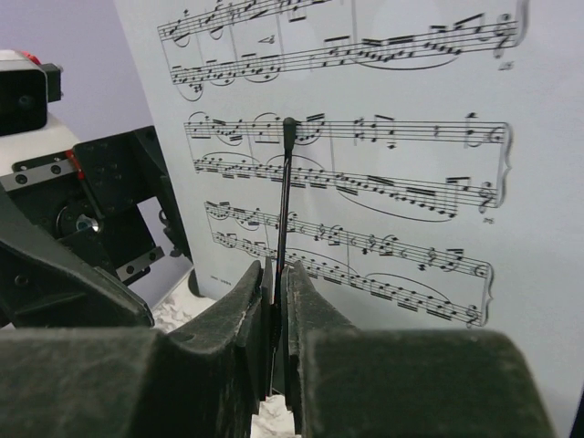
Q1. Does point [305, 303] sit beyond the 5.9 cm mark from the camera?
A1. Yes.

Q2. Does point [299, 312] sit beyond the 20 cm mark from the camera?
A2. No.

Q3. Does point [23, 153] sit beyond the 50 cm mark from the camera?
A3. No.

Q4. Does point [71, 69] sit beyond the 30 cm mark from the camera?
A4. Yes.

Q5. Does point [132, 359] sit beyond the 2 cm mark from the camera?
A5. Yes.

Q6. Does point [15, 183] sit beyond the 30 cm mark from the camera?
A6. No.

